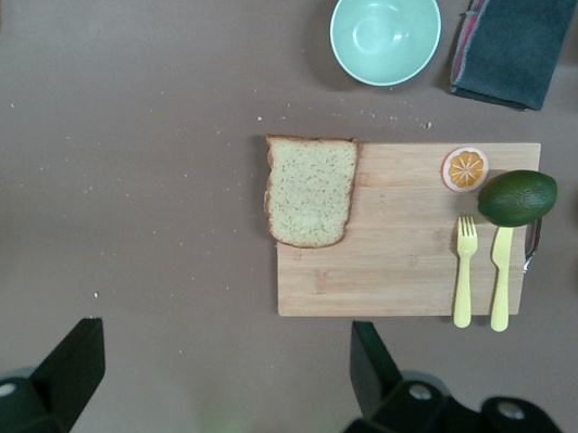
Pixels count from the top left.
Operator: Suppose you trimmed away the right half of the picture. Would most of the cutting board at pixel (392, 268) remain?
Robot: no
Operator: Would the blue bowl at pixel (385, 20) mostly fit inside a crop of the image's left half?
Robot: no
